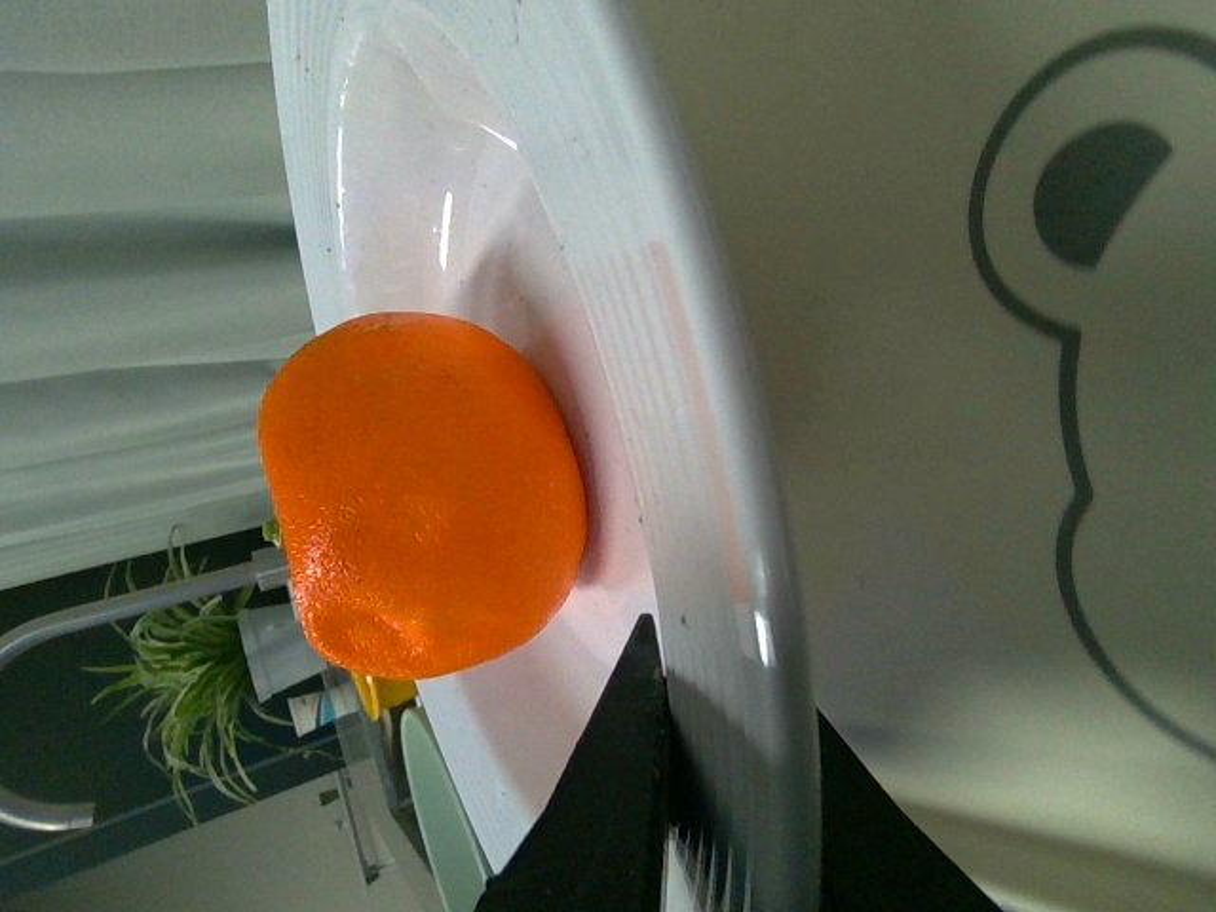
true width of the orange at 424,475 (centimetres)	5.5
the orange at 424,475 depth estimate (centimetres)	13.3
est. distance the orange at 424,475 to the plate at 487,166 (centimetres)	6.2
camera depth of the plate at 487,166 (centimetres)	14.7
